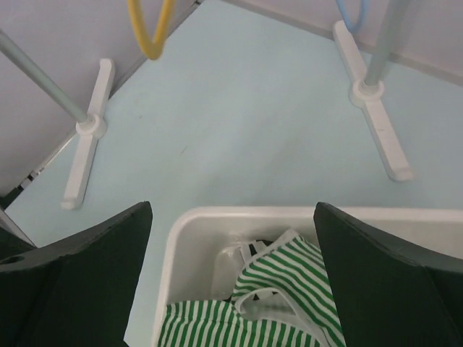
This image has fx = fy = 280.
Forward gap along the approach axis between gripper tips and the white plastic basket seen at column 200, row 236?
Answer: Along where the gripper points, the separation between its tips and the white plastic basket seen at column 200, row 236 is 8.7 centimeters.
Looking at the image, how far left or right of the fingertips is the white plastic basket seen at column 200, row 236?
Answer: The side offset from the fingertips to the white plastic basket seen at column 200, row 236 works out to 4.3 centimeters to the left.
